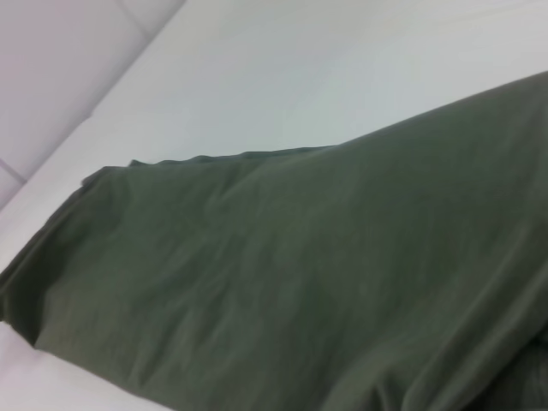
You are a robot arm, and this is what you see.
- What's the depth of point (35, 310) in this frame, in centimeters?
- Approximately 50.3 centimeters.
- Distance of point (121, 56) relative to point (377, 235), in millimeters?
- Just about 856 millimeters.
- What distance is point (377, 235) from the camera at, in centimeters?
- 32.2 centimeters, roughly.
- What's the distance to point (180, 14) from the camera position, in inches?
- About 42.4 inches.
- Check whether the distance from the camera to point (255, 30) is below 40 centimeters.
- no
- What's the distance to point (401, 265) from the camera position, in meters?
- Approximately 0.298 meters.
